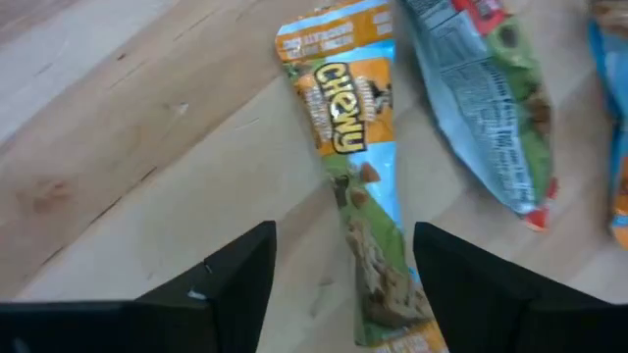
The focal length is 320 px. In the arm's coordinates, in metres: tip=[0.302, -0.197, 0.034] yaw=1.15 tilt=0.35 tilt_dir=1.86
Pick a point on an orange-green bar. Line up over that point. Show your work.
Orange-green bar: pixel (363, 186)
Spot straight below the gripper: (335, 226)
Gap right in the image ≈ 0.006 m
Gap up in the image ≈ 0.017 m
Image right, in the arm's axes = (cos(yaw), sin(yaw)) = (cos(1.15), sin(1.15)) = (0.408, 0.913)
Image up, in the arm's axes = (-sin(yaw), cos(yaw)) = (-0.913, 0.408)
Move = gap right × image right + gap up × image up = 0.006 × (0.408, 0.913) + 0.017 × (-0.913, 0.408) = (-0.013, 0.012) m
New position = tip + move = (0.302, -0.197) + (-0.013, 0.012) = (0.289, -0.185) m
Distance to move = √((-0.013)² + 0.012²) = 0.018 m
Lined up already (within 0.02 m)? 0.018 < 0.02, so yes
